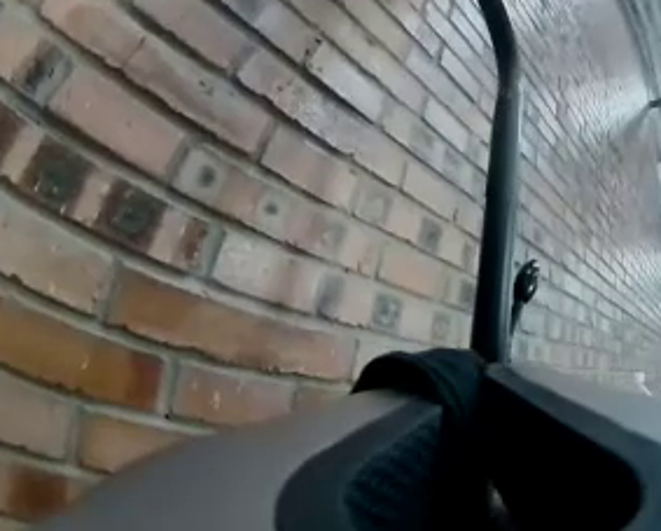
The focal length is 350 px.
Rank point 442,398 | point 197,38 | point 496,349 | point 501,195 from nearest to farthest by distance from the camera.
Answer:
point 442,398 → point 496,349 → point 501,195 → point 197,38

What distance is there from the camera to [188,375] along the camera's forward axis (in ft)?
1.128

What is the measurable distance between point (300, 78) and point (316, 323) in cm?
27.8

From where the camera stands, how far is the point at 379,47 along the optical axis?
45.2 cm

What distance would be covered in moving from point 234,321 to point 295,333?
0.066m

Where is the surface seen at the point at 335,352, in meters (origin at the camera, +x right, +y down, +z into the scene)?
(0.003, 0.098, 0.425)

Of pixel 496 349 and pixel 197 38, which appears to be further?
pixel 197 38

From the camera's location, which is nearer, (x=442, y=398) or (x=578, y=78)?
(x=442, y=398)

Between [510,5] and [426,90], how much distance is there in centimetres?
52.5

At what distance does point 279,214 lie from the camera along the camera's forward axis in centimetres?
39.0

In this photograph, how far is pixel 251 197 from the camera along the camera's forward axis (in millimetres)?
374

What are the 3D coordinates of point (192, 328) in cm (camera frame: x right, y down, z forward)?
(-12.5, 5.8, 34.7)

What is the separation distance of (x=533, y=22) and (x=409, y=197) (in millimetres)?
822

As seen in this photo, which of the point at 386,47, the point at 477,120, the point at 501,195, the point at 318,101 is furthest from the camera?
the point at 477,120

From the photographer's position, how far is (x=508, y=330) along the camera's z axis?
205mm

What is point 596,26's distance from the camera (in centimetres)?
127.4

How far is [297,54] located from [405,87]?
18.0 cm

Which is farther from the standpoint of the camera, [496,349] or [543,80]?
[543,80]

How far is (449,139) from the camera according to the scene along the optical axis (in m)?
0.538

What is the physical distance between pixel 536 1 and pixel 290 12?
0.960 metres

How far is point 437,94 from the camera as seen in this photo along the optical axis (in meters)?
0.523

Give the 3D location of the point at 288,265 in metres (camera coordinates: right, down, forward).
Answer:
(-0.044, 0.000, 0.397)

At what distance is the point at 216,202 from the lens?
35.6 centimetres
